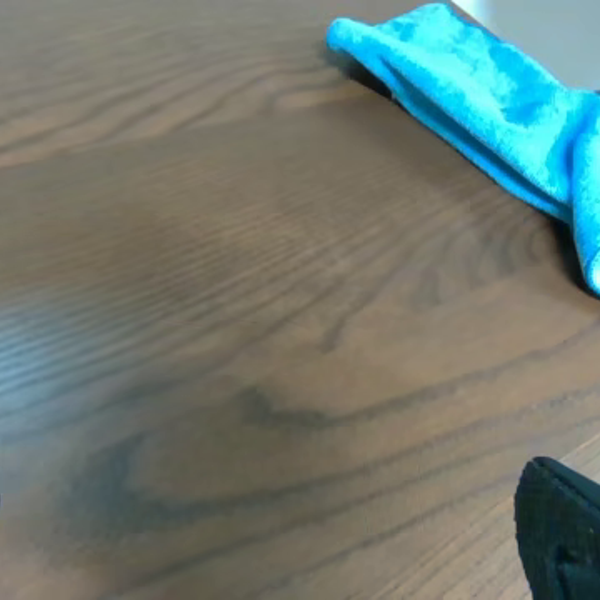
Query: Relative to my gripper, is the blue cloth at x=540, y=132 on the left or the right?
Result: right
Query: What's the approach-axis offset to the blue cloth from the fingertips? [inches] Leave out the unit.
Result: 12.3
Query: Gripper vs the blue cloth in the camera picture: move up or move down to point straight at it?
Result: up
